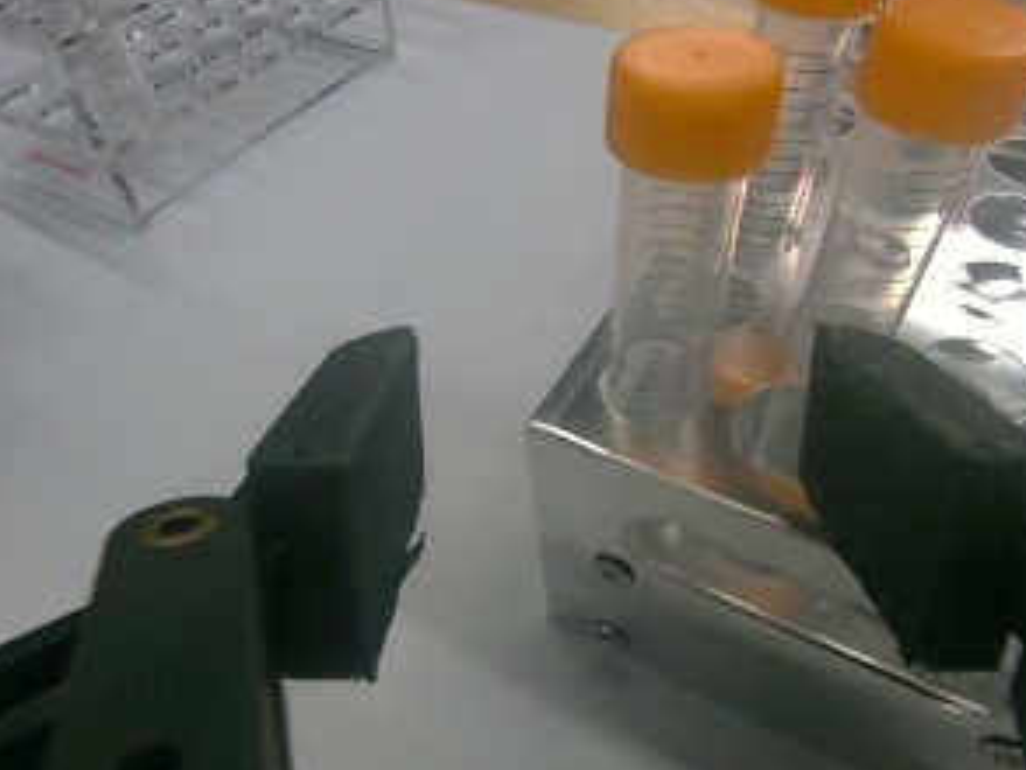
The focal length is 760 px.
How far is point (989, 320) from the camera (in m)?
0.13
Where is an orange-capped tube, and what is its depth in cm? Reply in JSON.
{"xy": [698, 75], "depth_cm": 8.6}
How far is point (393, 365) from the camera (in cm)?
9.0
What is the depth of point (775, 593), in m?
0.13
